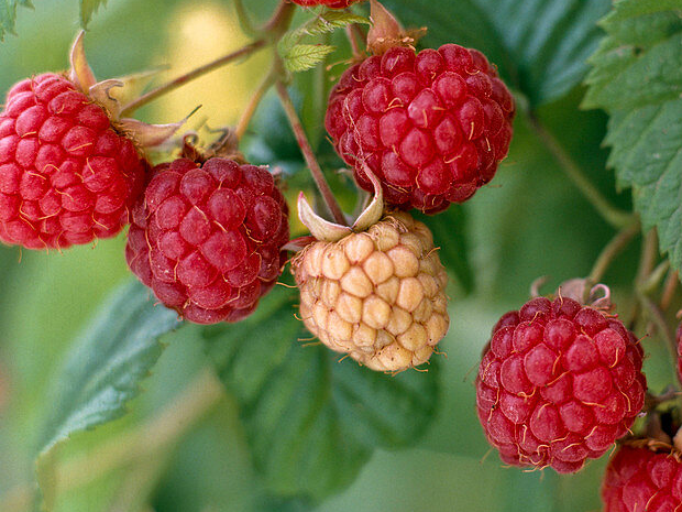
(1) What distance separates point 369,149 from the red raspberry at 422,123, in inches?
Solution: 0.3 in
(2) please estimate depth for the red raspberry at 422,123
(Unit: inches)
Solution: 6.9 in
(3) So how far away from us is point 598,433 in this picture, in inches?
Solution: 7.0 in
